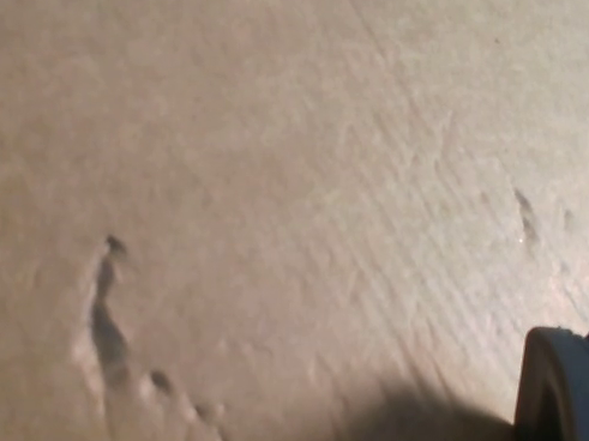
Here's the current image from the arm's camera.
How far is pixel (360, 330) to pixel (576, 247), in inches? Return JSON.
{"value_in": 2.5}
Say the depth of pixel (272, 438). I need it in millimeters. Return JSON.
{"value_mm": 93}
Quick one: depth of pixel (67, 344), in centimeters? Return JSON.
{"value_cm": 8.4}
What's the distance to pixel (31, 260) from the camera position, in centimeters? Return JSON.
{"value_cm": 8.6}
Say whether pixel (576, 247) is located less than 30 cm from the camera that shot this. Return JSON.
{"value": true}
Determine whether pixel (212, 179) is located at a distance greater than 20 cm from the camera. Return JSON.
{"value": false}
